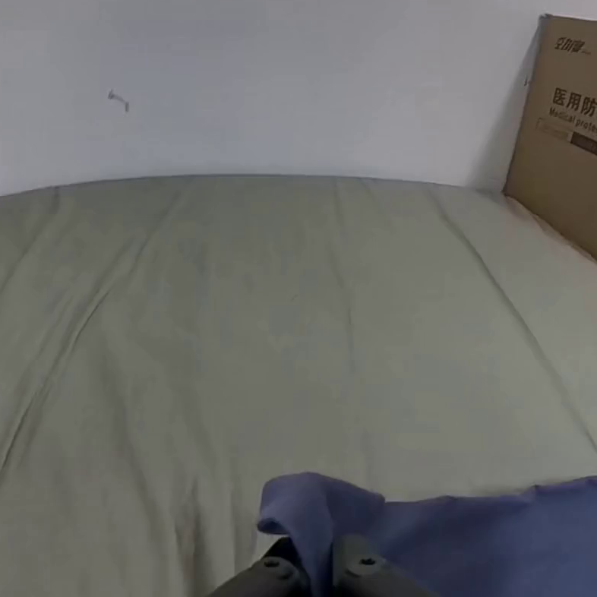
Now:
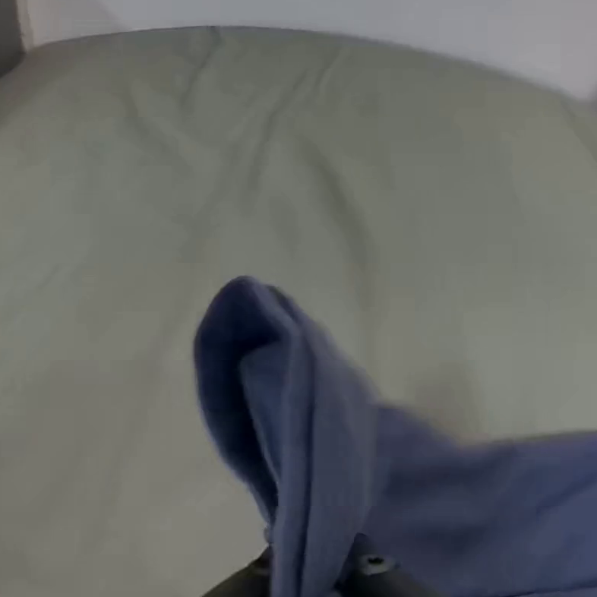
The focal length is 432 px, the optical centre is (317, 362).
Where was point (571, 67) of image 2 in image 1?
[439, 155]
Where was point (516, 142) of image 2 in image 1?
[365, 278]
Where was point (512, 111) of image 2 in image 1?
[366, 232]
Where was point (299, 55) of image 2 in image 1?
[128, 216]
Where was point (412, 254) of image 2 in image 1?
[197, 508]
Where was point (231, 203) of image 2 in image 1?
[1, 467]
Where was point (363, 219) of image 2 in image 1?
[141, 466]
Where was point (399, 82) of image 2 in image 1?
[232, 230]
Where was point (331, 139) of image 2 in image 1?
[127, 342]
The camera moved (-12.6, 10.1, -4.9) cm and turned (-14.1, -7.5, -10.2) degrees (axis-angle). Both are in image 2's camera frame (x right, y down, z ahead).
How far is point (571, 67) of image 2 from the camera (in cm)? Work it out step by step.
Same point in image 1: (439, 155)
Lens distortion: too large to triangulate
Depth: about 78.9 cm
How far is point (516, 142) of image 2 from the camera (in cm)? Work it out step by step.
Same point in image 1: (365, 278)
Lens distortion: too large to triangulate
Depth: about 51.0 cm
